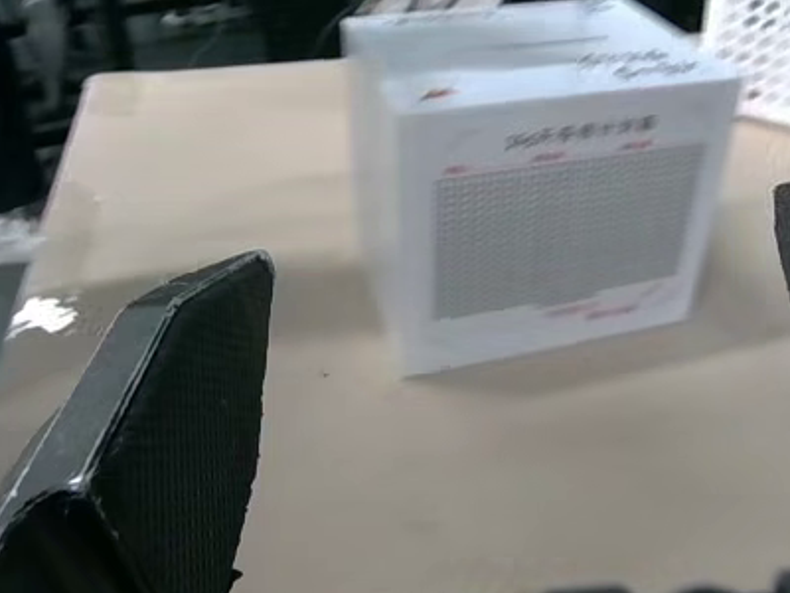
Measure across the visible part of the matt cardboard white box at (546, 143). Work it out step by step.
Actual size ~ 18.1 cm
Endpoints: (535, 5), (563, 344)
Apparent size = sqrt((563 - 535)**2 + (344 - 5)**2) = 340 px
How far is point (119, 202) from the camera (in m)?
0.506
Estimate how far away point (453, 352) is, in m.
0.381
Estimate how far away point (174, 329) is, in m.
0.075
